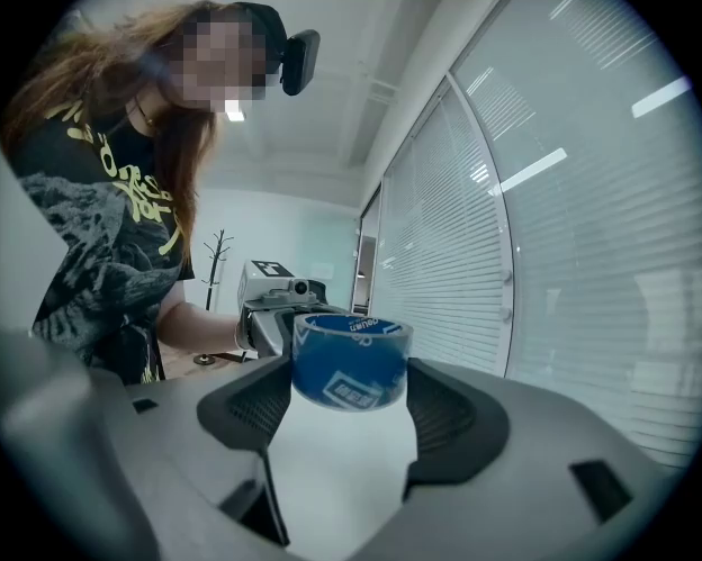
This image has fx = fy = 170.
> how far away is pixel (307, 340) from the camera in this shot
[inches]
3.6 in
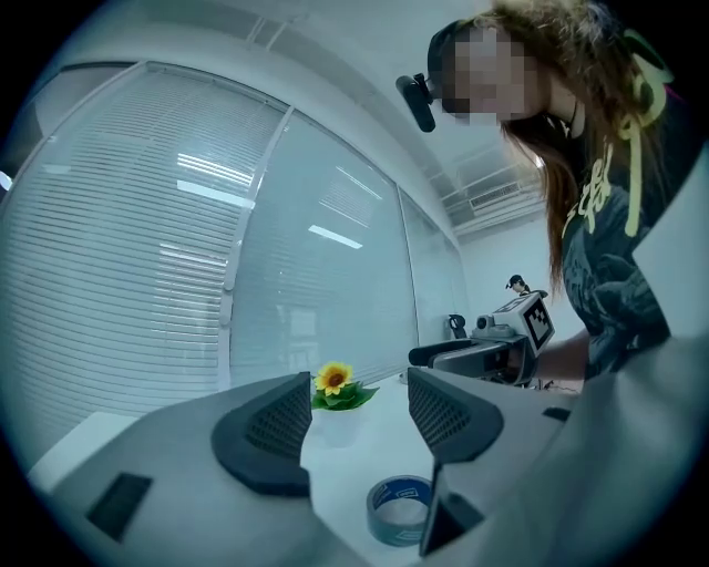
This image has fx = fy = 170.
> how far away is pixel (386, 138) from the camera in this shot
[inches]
64.0 in
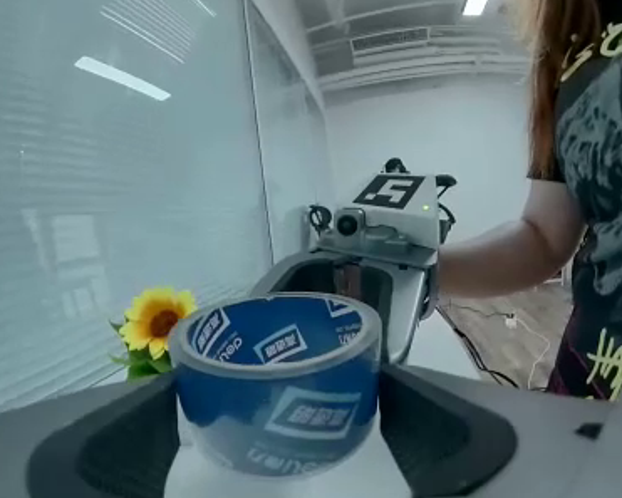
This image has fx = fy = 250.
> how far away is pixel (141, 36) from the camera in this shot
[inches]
17.1 in
